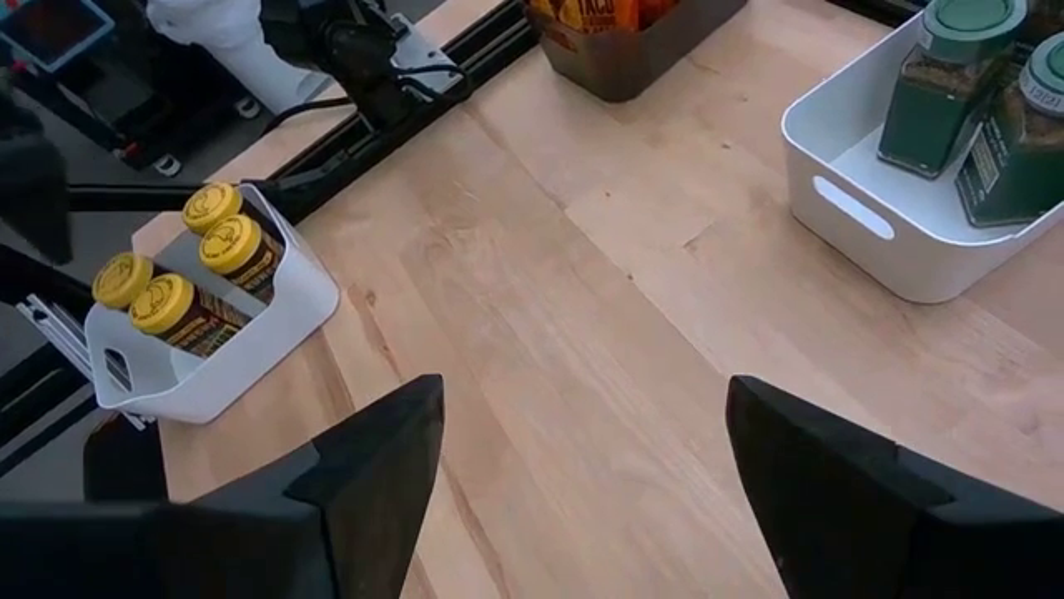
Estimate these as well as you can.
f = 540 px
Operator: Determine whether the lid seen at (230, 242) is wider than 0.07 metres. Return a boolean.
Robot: false
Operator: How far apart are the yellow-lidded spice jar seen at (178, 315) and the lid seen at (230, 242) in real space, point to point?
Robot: 0.067 metres
